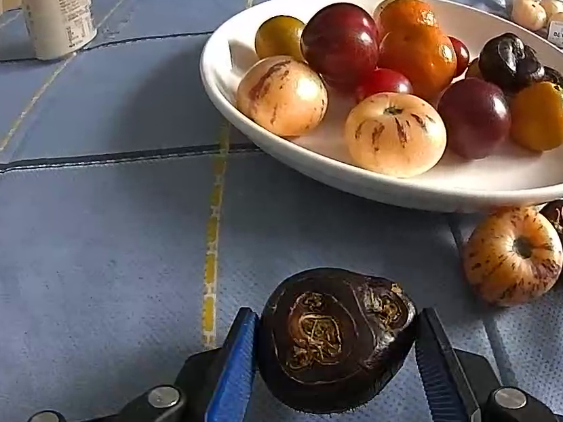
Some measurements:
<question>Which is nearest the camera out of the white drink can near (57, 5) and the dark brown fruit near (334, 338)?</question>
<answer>dark brown fruit</answer>
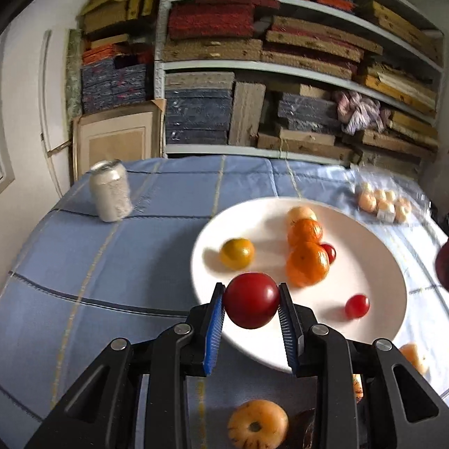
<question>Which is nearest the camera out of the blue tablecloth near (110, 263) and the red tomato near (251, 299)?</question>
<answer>red tomato</answer>
